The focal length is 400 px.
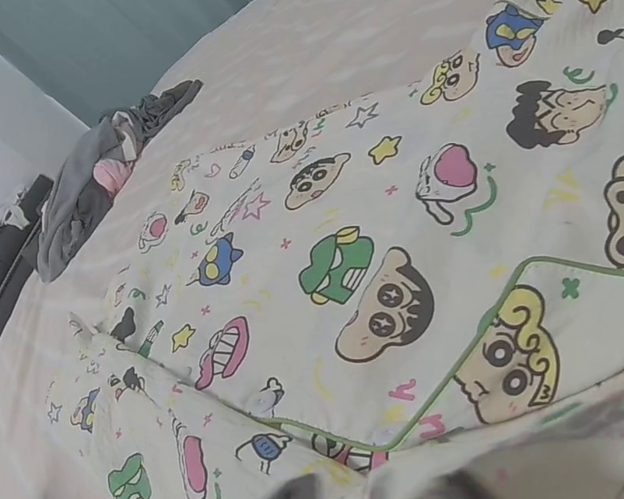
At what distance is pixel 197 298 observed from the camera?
0.306 m

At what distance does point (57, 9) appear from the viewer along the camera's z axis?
1.719 meters

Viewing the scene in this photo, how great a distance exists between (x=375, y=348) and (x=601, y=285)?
9.5 cm

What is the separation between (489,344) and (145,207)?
544 millimetres

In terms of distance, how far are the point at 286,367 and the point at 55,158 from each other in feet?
9.179

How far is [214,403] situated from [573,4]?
0.310 metres

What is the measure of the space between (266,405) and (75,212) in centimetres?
76.6

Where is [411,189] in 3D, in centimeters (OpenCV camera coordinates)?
(5.4, -3.3, 21.4)

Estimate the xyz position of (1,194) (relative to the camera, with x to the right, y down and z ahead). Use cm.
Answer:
(-193.9, -35.0, 219.7)

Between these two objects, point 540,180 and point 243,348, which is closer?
point 540,180

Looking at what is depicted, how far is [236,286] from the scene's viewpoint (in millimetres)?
282

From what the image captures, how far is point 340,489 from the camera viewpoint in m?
0.130

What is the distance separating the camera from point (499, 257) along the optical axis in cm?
15.4

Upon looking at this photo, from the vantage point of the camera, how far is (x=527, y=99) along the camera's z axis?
0.188m

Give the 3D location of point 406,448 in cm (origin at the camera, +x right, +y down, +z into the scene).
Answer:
(3.4, 7.4, 13.6)

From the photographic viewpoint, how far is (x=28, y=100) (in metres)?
2.216

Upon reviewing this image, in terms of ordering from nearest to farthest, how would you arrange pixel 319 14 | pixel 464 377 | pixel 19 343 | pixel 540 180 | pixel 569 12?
pixel 464 377
pixel 540 180
pixel 569 12
pixel 319 14
pixel 19 343

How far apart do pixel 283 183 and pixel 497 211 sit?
0.172 meters

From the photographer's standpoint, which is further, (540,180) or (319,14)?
(319,14)

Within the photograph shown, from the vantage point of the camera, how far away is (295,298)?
0.774ft

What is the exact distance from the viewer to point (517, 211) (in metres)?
0.160

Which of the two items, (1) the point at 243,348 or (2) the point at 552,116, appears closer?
(2) the point at 552,116

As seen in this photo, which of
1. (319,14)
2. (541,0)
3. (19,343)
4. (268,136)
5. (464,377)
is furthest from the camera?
(19,343)
